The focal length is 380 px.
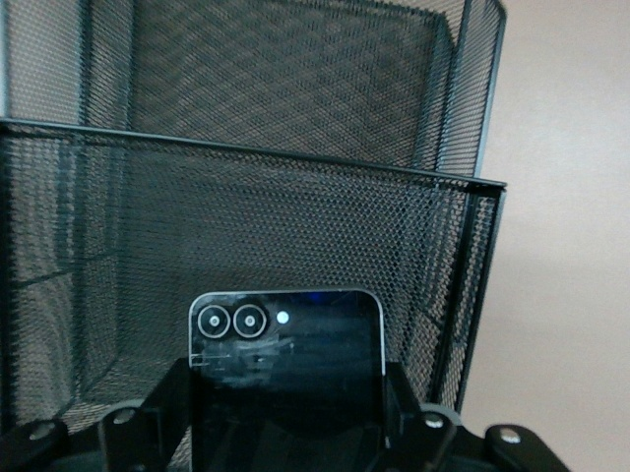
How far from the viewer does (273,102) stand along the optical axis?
30.8 centimetres

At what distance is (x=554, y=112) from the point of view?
32.3 cm

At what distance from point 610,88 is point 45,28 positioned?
0.462 m

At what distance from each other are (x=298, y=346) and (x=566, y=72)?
333 millimetres

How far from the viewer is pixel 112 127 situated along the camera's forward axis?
28.6cm

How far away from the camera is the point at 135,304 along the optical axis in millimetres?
323

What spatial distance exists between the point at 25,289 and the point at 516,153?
0.371 m

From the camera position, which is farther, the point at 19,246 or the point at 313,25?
the point at 313,25

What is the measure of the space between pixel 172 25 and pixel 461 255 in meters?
0.273

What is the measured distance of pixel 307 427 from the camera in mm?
139

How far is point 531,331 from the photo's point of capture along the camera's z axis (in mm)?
355

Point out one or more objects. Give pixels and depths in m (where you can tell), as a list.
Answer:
- small square black phone (284, 358): 0.139 m
- black mesh basket (245, 152)

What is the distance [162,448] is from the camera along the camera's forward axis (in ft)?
0.389

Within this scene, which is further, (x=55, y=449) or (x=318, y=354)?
(x=318, y=354)

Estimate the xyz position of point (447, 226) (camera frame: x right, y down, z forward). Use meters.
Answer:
(0.074, -0.006, 0.217)

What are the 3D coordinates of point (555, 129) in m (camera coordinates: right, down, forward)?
(0.205, -0.093, 0.325)

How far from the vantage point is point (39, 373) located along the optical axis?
23.3 cm

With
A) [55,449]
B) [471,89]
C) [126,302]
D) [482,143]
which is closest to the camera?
[55,449]
